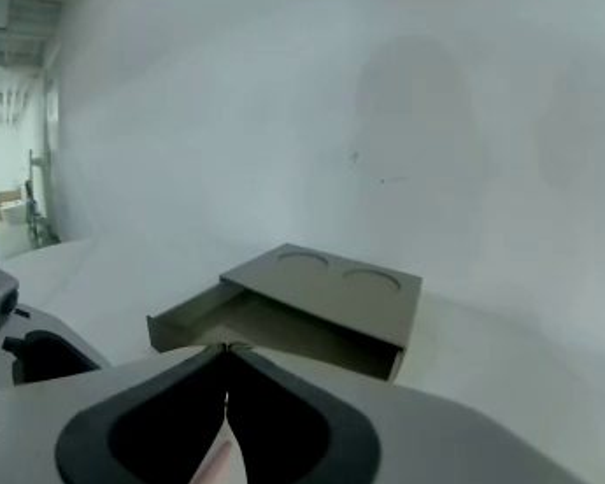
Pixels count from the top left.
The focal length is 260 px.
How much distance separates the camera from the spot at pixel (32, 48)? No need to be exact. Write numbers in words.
one hundred sixty-eight centimetres
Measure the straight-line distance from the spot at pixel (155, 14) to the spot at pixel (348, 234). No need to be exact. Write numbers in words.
ninety-nine centimetres
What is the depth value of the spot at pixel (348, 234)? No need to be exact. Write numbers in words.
fifty-two centimetres
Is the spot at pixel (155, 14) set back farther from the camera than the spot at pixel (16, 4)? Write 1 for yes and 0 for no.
0
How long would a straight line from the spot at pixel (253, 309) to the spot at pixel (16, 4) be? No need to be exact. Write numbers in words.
three hundred fifty-nine centimetres
